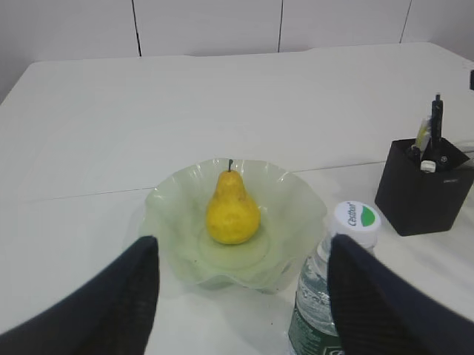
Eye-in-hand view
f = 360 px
[request] How far must I translate sideways so my jaws align with the pen holder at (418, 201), in centimeters?
[reply] 21.2 cm to the right
[request] depth of the pen holder
Give it in centimeters.
[reply] 43.9 cm
